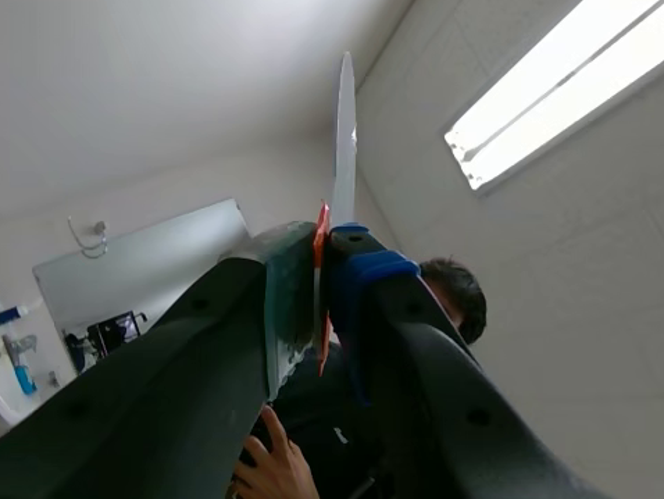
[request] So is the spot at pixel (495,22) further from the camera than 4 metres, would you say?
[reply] No
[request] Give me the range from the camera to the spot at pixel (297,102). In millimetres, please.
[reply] 2386
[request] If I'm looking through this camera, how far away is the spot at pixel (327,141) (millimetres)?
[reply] 2820
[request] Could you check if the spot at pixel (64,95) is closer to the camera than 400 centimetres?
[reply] Yes
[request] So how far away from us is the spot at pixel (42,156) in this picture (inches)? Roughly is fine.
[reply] 78
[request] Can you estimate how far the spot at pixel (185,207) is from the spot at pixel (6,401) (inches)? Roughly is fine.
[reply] 41
